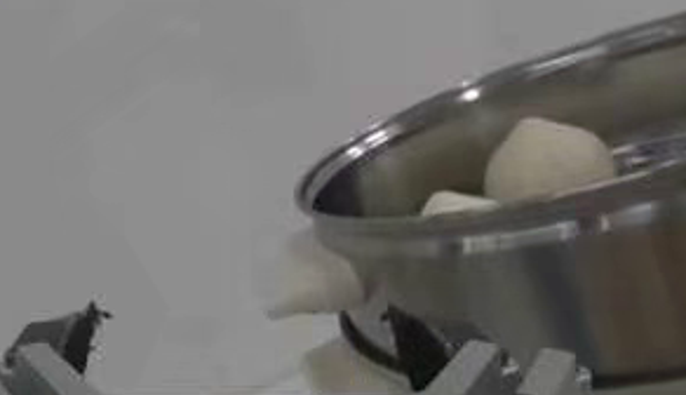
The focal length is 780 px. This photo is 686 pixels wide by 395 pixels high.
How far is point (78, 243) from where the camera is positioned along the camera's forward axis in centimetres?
64.8

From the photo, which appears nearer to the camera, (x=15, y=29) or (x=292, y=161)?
(x=15, y=29)

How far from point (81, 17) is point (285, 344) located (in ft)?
1.145

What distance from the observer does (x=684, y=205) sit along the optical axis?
286 mm

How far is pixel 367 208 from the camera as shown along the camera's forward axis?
47.0 centimetres

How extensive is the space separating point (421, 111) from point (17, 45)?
0.337 metres

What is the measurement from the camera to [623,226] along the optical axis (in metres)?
0.291

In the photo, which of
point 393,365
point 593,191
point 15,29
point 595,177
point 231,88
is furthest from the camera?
point 231,88

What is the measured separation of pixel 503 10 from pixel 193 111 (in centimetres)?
31.1

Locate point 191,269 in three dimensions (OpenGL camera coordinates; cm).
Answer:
(-13.7, -6.4, -68.9)

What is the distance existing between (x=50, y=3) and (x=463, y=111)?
0.346 meters

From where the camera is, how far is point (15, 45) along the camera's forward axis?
0.599 meters

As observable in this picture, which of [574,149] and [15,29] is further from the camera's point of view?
[15,29]

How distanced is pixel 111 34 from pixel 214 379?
32.6 cm

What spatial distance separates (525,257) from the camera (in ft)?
0.999

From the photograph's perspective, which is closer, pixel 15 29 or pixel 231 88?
pixel 15 29

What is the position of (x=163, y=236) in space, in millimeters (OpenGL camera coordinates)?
(-160, -35, -674)

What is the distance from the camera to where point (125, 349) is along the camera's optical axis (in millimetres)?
680

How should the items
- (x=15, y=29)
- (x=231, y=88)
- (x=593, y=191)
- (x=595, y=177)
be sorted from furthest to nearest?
(x=231, y=88) > (x=15, y=29) > (x=595, y=177) > (x=593, y=191)

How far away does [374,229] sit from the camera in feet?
1.102

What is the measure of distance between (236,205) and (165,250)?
0.245 feet

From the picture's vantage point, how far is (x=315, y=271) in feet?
1.226

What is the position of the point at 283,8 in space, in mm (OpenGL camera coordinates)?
(-54, 167, -677)
